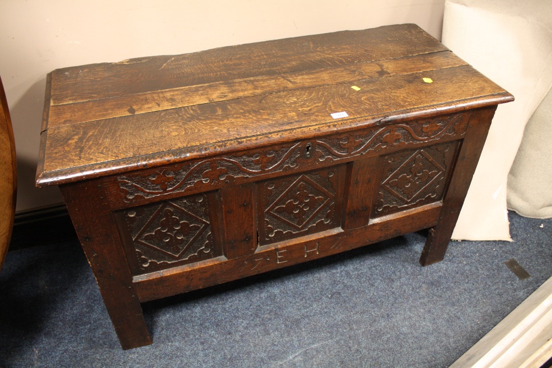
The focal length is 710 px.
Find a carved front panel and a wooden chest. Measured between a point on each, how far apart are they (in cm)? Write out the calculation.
Carved front panel: at (168, 234), depth ≈ 178.6 cm
Wooden chest: at (261, 156), depth ≈ 169.8 cm
Gap in the image plane ≈ 30.2 cm
Depth gap = 178.6 − 169.8 = 8.8 cm
Straight-line distance = √(gap in the image plane² + depth gap²) = √(30.2² + 8.8²) = 31.5 cm
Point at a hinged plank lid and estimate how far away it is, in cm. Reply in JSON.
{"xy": [245, 97], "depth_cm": 179.8}
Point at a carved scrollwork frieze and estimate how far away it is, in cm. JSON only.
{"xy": [391, 137], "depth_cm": 178.4}
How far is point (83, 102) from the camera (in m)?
1.789
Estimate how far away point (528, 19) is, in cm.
209.3
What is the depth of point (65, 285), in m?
2.158
